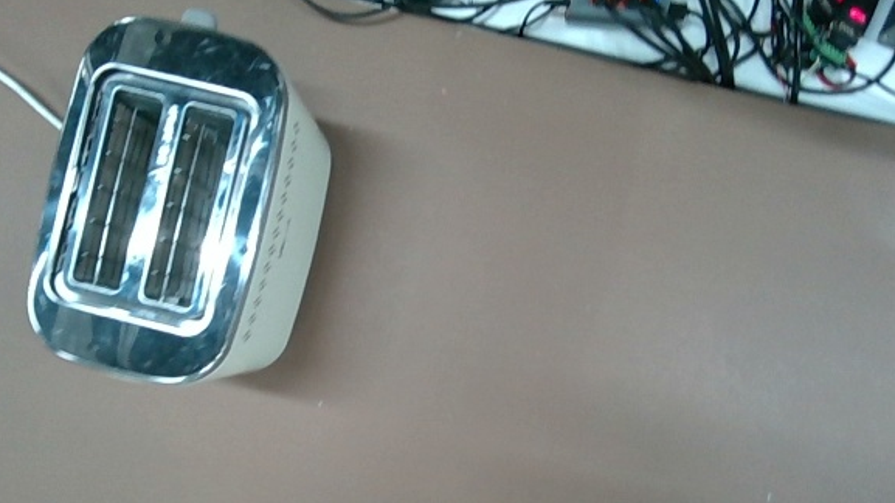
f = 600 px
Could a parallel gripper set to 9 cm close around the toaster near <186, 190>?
No
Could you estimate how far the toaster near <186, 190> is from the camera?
Approx. 44.8 cm
